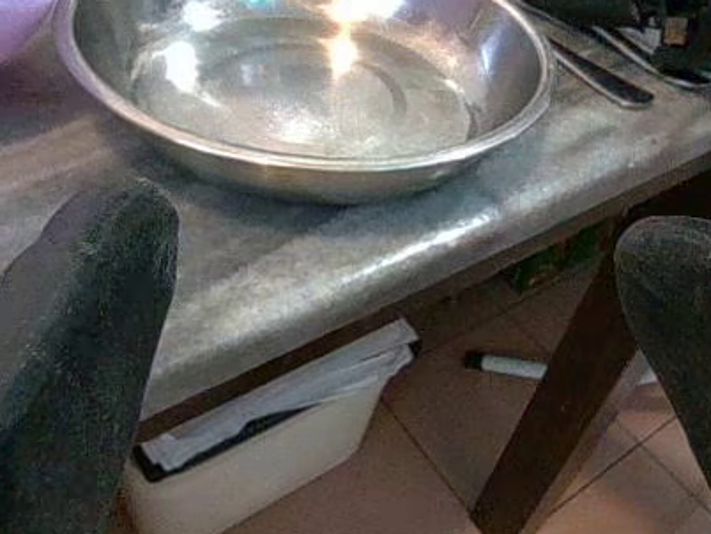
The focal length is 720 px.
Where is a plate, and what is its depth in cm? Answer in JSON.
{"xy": [319, 62], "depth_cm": 26.9}
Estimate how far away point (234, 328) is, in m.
0.173
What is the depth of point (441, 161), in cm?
20.2
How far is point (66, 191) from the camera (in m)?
0.192
